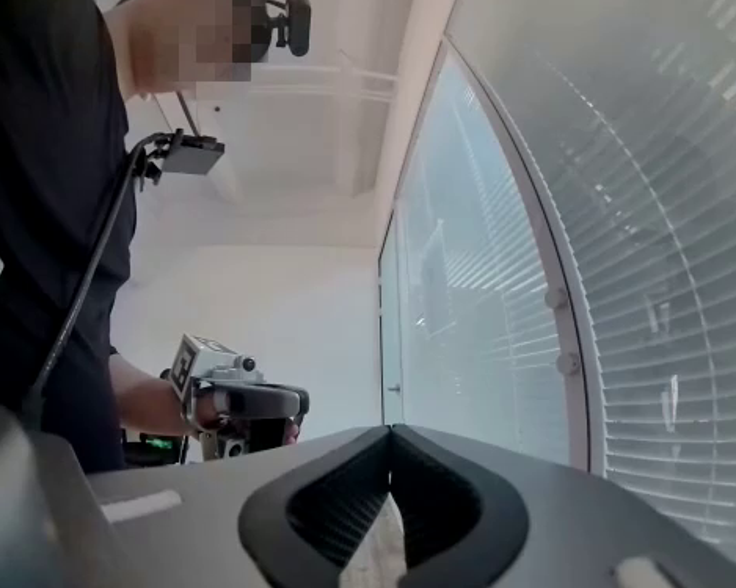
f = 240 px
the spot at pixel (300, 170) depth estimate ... 2.476 meters
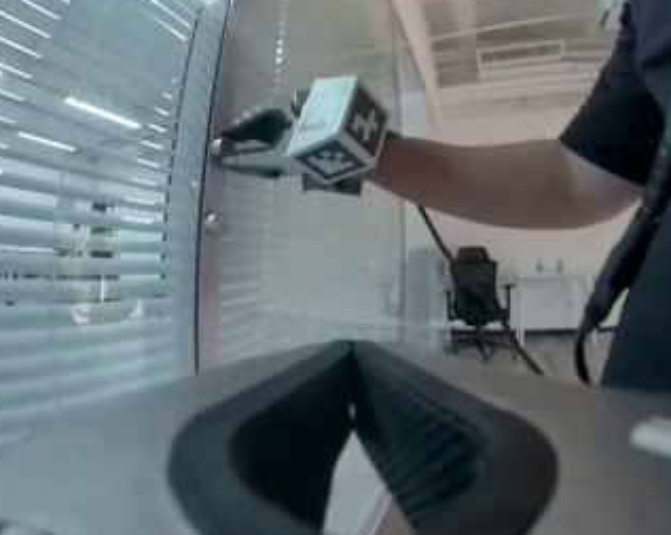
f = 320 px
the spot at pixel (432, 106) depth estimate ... 2.441 meters
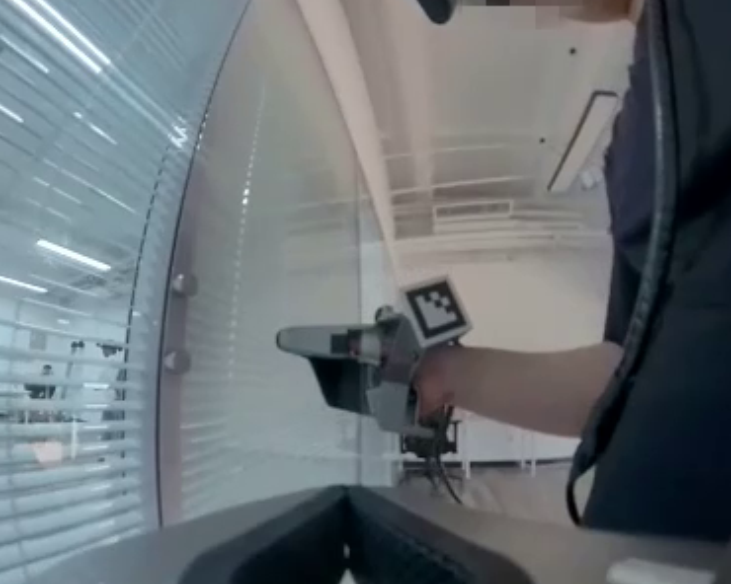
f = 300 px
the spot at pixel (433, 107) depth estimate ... 2.476 meters
